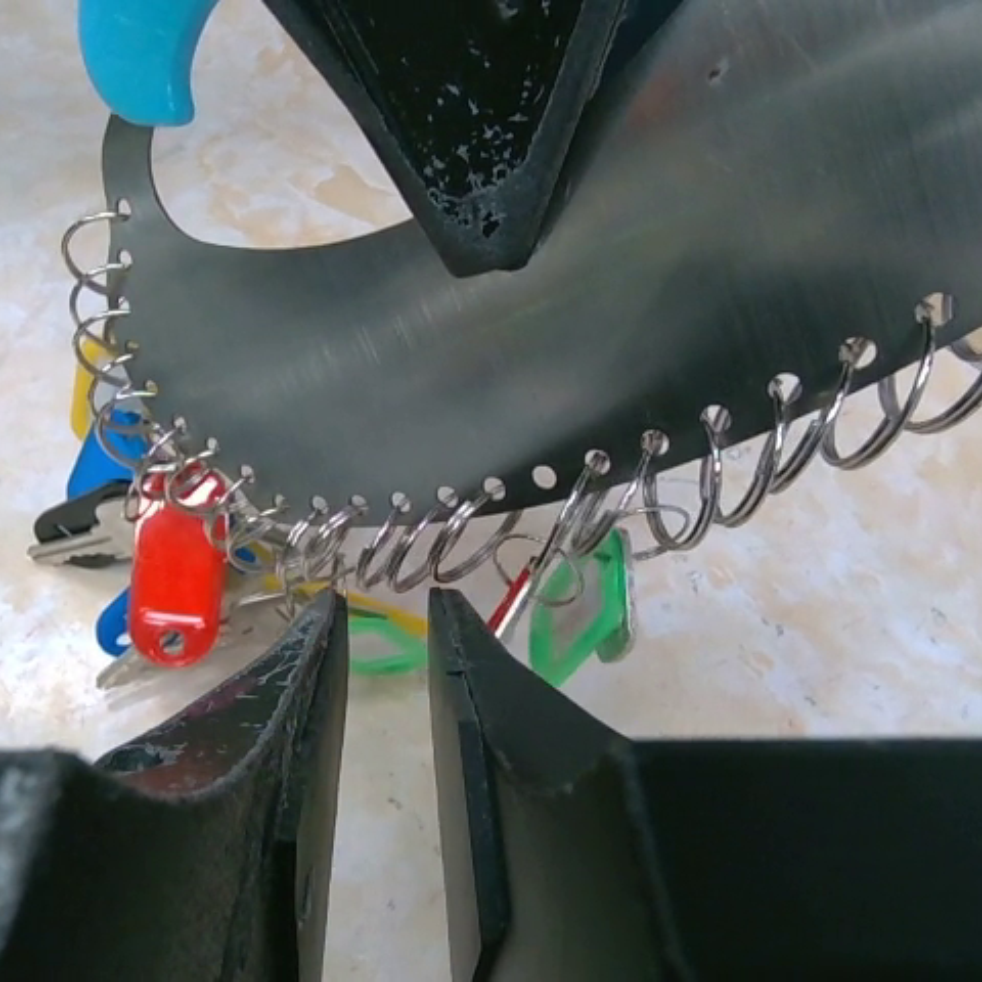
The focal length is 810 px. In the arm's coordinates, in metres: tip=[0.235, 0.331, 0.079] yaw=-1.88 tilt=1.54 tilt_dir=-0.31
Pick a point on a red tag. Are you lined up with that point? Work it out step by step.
Red tag: pixel (179, 567)
Where the gripper would land if lowered straight down: (360, 742)
Offset right in the picture ~ -0.046 m
Offset up in the picture ~ 0.024 m
Picture right, in the arm's axes = (cos(yaw), sin(yaw)) = (cos(-1.88), sin(-1.88)) = (-0.304, -0.953)
Picture up, in the arm's axes = (-sin(yaw), cos(yaw)) = (0.953, -0.304)
Move = offset right * picture right + offset up * picture up = -0.046 * (-0.304, -0.953) + 0.024 * (0.953, -0.304) = (0.037, 0.037) m
New position = tip + move = (0.235, 0.331) + (0.037, 0.037) = (0.272, 0.368) m
Distance to move = sqrt(0.037**2 + 0.037**2) = 0.052 m
Lined up (within 0.02 m)? 0.052 >= 0.02, so no
